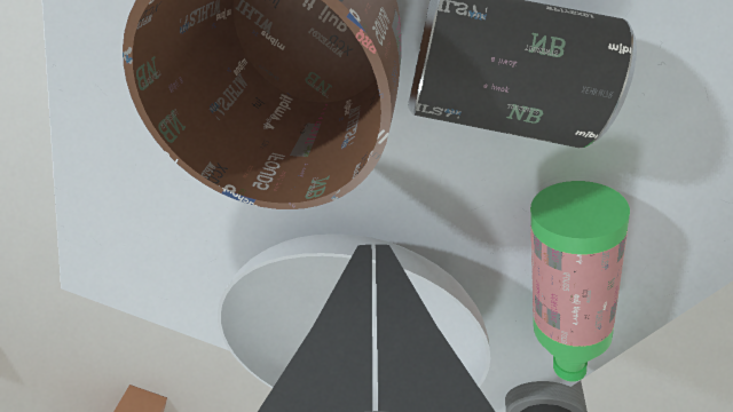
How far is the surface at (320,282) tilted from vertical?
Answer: 90 deg
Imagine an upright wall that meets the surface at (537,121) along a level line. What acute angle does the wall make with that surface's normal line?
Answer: 20 deg
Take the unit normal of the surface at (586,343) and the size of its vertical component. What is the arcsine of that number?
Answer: 80 deg
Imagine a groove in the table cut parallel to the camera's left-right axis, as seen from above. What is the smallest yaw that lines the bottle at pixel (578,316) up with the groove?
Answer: 77 deg
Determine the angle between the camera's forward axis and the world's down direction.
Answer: 40 deg
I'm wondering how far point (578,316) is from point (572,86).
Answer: 20 centimeters
